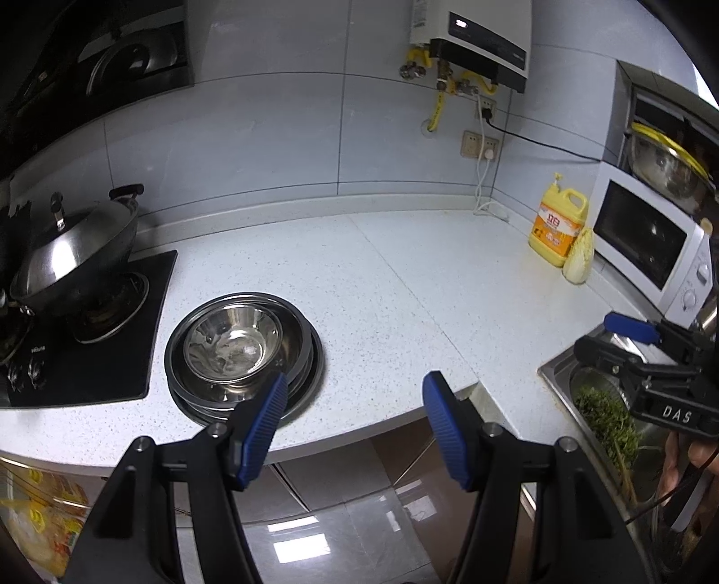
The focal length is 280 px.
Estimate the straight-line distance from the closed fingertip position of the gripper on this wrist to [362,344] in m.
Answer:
0.244

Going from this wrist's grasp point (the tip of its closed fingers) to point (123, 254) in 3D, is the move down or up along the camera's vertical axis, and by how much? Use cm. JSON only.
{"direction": "up", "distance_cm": 11.3}

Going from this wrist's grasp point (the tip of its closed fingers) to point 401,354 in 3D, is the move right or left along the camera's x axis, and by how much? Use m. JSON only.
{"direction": "right", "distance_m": 0.061}

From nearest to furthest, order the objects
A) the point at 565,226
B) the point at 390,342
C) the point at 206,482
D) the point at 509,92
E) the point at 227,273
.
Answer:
1. the point at 206,482
2. the point at 390,342
3. the point at 227,273
4. the point at 565,226
5. the point at 509,92

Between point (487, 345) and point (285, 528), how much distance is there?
3.001 feet

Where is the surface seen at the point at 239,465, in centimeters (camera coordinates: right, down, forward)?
(-3.3, 4.7, 6.4)

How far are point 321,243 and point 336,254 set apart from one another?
53mm

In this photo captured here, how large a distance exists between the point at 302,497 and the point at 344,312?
481 millimetres

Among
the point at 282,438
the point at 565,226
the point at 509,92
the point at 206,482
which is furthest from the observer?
the point at 509,92

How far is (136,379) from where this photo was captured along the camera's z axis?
0.914ft

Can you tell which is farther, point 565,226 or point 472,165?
point 472,165

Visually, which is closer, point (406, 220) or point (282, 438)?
point (282, 438)

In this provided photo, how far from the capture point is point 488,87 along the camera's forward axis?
545mm

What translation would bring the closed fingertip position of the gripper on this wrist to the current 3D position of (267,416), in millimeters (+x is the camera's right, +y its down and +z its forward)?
(-32, 6, -41)

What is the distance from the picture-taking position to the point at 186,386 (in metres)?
0.244

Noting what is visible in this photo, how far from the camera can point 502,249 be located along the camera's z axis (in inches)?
25.25

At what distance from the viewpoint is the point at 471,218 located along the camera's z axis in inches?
31.07

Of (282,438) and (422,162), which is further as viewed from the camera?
(422,162)

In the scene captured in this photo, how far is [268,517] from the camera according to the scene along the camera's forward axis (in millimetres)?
686

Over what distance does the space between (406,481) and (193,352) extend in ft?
2.431

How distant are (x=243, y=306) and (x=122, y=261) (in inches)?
9.73

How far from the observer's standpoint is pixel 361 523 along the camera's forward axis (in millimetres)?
751

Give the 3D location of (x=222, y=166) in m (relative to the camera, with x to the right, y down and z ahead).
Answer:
(-0.309, -0.315, 0.530)

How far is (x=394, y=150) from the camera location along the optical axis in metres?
0.658

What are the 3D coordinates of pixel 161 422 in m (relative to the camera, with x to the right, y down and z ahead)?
(-0.233, 0.144, 0.249)

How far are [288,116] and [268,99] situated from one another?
67 millimetres

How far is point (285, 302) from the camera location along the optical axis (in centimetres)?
35.1
